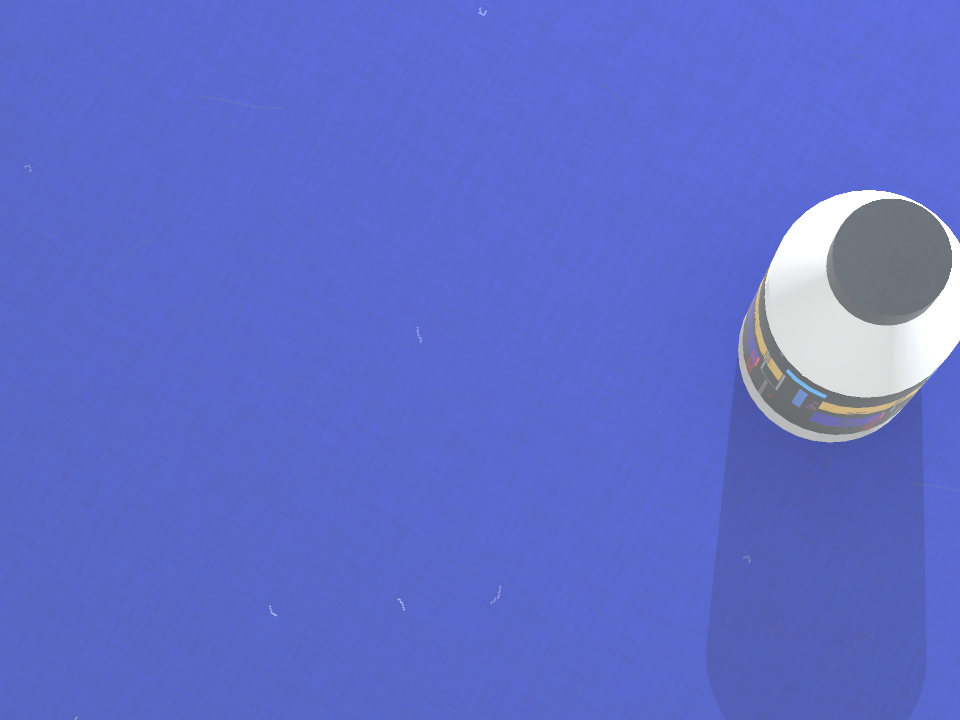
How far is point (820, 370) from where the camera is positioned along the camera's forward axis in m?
0.814

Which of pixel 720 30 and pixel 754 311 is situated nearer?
pixel 754 311

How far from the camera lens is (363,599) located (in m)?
0.897

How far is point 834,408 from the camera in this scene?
0.849 m

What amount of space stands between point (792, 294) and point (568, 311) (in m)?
0.117

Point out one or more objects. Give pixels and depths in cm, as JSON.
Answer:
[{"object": "bottle", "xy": [852, 315], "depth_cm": 79.3}]

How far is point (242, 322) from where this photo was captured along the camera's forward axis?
2.987ft

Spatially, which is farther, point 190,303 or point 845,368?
point 190,303

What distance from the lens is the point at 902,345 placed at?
0.801m

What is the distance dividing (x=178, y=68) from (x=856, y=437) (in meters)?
0.227

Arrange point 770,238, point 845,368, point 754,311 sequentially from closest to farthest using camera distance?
point 845,368, point 754,311, point 770,238

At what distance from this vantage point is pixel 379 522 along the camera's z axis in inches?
35.46

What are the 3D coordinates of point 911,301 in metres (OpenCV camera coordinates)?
(0.107, -0.015, 0.777)

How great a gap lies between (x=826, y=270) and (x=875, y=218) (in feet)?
0.073

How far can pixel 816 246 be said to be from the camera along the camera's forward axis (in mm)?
803

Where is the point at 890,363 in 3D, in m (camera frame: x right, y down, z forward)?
(0.106, 0.001, 0.806)

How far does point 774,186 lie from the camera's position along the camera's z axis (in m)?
0.919

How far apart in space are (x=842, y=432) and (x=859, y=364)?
0.083 metres
